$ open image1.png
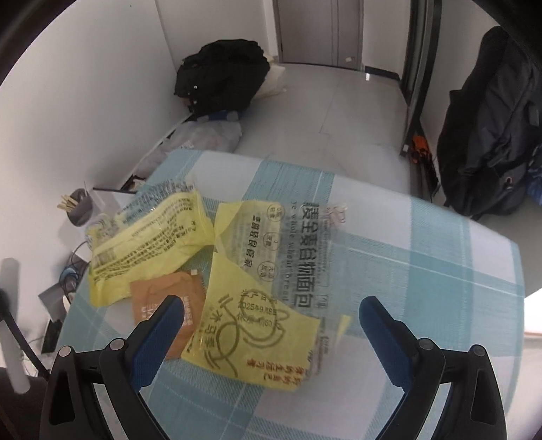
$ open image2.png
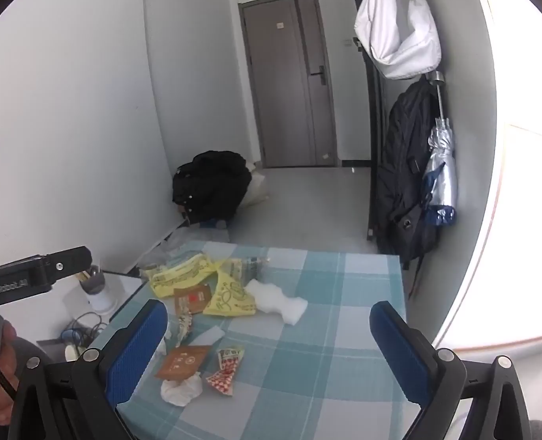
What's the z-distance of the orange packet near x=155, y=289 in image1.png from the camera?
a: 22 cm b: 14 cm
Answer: b
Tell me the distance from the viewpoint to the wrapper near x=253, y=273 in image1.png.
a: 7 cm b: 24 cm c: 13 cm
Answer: c
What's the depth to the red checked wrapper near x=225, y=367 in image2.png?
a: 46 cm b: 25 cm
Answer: b
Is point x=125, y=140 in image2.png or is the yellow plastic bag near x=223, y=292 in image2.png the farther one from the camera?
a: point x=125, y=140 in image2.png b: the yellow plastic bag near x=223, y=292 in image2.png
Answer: a
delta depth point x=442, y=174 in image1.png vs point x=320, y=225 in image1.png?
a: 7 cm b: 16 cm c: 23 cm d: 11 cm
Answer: c
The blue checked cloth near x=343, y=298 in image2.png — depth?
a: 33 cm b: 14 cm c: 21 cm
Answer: a
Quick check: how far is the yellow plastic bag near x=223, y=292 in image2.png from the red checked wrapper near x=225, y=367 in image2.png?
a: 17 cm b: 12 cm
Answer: b
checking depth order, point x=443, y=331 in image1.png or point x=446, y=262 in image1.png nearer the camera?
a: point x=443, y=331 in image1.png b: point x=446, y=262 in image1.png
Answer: a
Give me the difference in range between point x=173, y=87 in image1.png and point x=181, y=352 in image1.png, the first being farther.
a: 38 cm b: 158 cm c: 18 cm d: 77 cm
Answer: d
